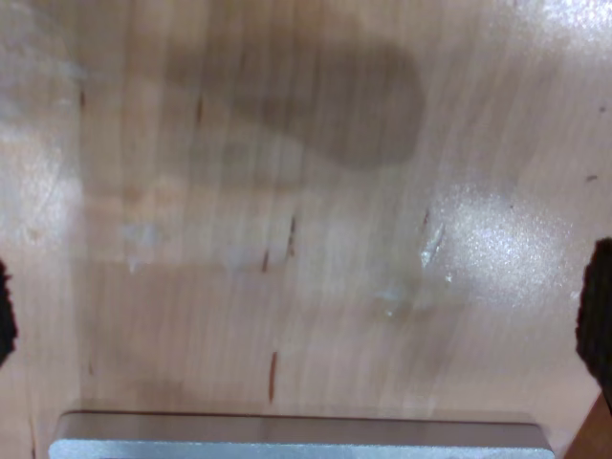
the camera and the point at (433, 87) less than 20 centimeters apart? Yes
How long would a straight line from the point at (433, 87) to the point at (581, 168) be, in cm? They're about 4.1 centimeters apart.
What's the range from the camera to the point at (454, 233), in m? I'd say 0.136 meters.
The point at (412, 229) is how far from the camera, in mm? About 135 millimeters from the camera.
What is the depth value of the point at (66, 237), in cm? About 12.8 centimeters from the camera.
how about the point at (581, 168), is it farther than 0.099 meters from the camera Yes
